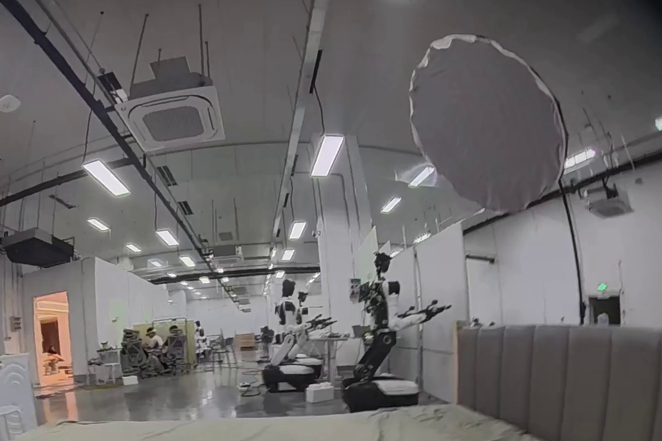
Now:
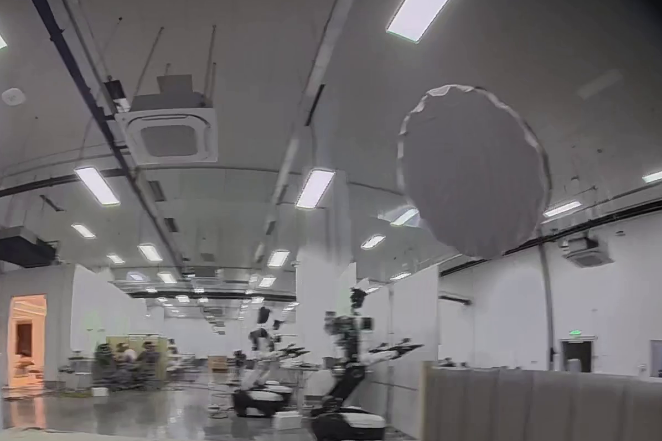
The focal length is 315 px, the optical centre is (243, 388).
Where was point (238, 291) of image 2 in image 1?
[260, 267]
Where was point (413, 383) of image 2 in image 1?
[445, 346]
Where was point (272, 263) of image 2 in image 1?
[292, 236]
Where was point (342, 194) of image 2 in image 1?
[355, 158]
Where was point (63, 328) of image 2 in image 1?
[89, 322]
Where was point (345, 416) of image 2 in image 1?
[378, 384]
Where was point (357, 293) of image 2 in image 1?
[381, 257]
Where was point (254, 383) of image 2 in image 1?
[284, 358]
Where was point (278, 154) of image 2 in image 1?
[285, 124]
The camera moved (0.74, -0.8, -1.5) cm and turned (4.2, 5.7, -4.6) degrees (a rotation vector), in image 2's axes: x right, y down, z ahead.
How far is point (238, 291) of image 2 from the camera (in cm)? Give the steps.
Same point in image 1: (260, 267)
Lens distortion: small
Corrected for the turn = (260, 267) rotated by (-4.2, -5.7, 4.6) degrees = (237, 293)
Shift in y = 293 - 291 = 2 px, too small to triangulate
Estimated depth ≈ 848.8 cm
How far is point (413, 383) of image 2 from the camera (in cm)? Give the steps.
Same point in image 1: (445, 346)
Lens distortion: too large to triangulate
Estimated depth ≈ 301.5 cm
